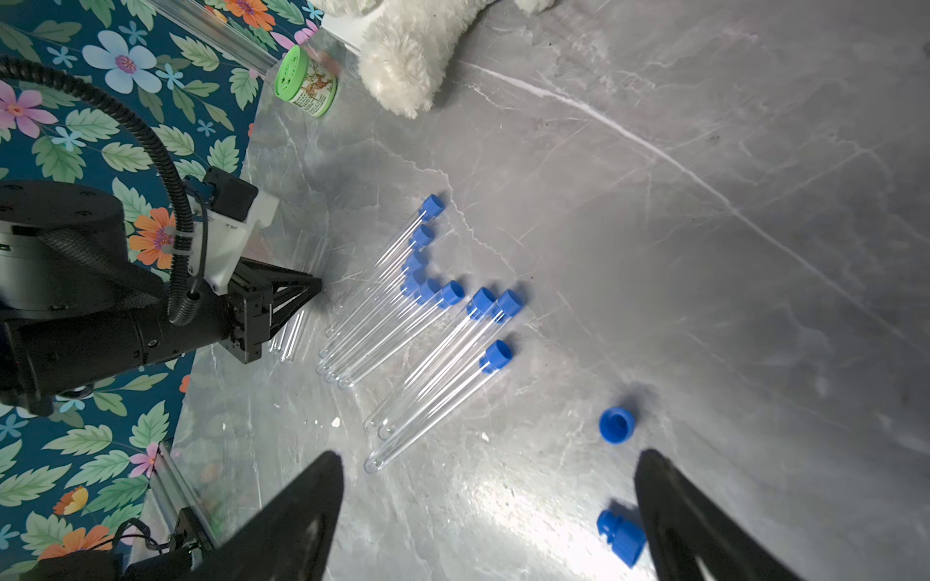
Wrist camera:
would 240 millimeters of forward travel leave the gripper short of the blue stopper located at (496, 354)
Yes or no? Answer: no
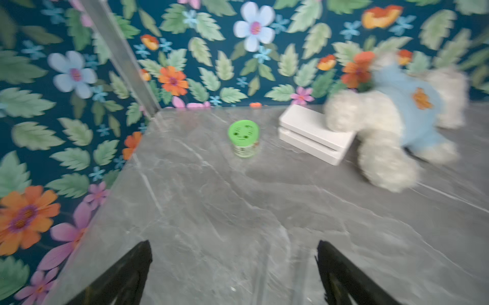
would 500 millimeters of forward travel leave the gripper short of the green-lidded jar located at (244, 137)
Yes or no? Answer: no
